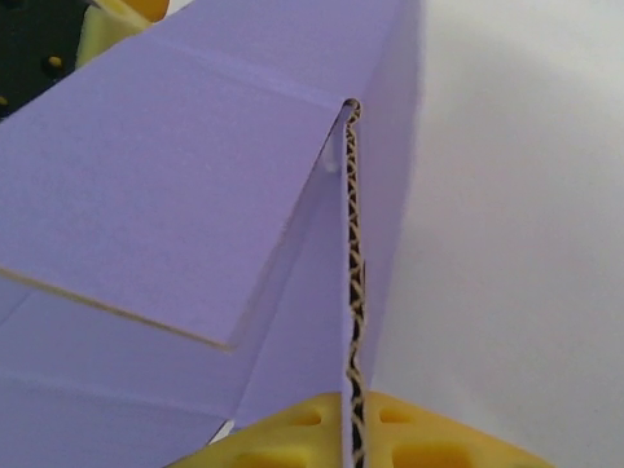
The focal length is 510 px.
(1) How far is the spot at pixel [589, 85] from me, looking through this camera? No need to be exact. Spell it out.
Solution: twenty-nine centimetres
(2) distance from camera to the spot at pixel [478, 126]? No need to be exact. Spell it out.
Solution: twenty-nine centimetres
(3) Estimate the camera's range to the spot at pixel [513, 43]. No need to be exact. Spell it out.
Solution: thirty-two centimetres
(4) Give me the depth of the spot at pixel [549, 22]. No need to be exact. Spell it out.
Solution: thirty-three centimetres
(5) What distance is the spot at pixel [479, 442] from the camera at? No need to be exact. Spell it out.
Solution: seven centimetres
